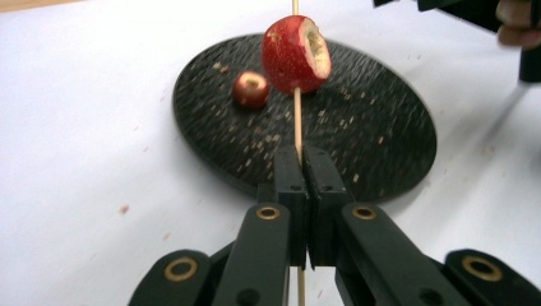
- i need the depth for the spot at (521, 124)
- 27.6 cm
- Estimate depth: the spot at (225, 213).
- 17.2 cm
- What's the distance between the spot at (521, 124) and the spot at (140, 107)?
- 36.1 cm
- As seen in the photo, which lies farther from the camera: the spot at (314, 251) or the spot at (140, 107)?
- the spot at (140, 107)
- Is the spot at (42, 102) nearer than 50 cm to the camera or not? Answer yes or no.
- yes
